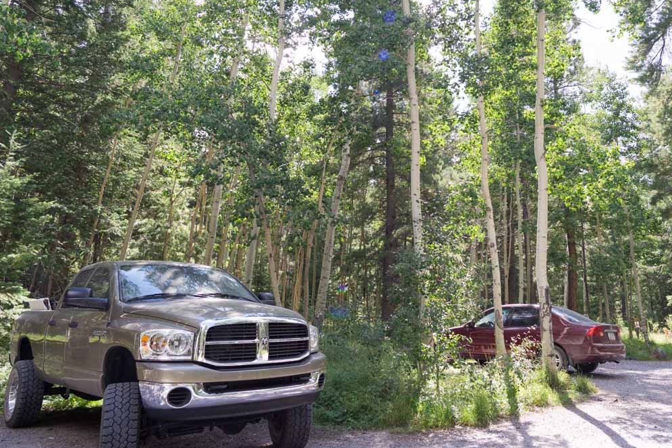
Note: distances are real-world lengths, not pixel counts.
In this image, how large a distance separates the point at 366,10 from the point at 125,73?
27.3ft

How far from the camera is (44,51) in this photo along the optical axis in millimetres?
8157

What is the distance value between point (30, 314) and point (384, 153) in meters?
14.1

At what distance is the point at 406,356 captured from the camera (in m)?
7.54

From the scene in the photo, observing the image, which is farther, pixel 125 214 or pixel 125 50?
pixel 125 214

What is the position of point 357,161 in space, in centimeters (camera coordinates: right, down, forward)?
(93, -264, 1972)

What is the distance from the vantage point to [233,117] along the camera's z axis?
10.8 meters

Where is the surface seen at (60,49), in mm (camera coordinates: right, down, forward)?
(-7259, -4668, 12940)

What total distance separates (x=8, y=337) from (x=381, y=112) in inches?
512

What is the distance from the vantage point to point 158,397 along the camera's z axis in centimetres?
421

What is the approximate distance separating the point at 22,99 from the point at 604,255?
78.5 feet

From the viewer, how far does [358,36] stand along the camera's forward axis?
35.1 feet

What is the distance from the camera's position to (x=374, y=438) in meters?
6.17

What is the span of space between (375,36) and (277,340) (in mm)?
7820

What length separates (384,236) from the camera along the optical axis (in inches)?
829

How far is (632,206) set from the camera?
1877cm

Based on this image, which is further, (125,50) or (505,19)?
(125,50)

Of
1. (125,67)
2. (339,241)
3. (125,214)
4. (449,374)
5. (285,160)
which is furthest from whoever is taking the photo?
(339,241)

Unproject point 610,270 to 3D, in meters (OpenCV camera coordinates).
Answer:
(14.63, 2.43, 24.46)

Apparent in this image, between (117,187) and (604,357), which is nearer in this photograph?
(604,357)

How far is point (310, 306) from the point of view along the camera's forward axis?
28.5m

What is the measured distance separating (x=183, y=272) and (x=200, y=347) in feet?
6.25

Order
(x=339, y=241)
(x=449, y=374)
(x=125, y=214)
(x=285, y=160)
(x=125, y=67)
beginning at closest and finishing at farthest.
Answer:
(x=449, y=374)
(x=285, y=160)
(x=125, y=67)
(x=125, y=214)
(x=339, y=241)
